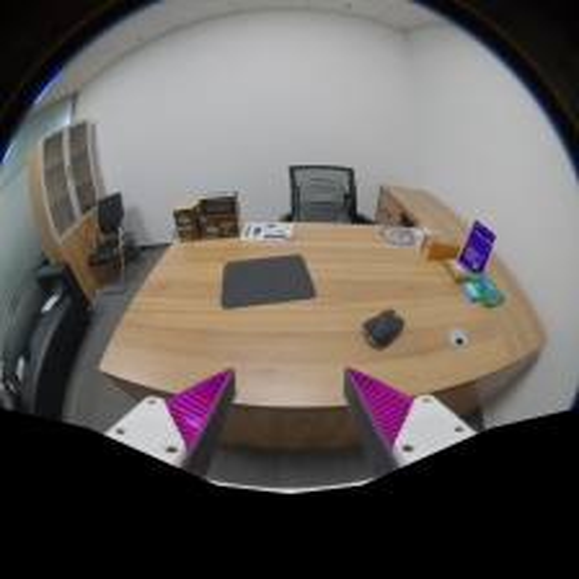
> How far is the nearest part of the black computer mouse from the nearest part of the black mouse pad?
Around 16.4 cm
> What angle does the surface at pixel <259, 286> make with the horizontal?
Around 1°
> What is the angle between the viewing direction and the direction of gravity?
Around 48°
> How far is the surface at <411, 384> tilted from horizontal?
Around 0°
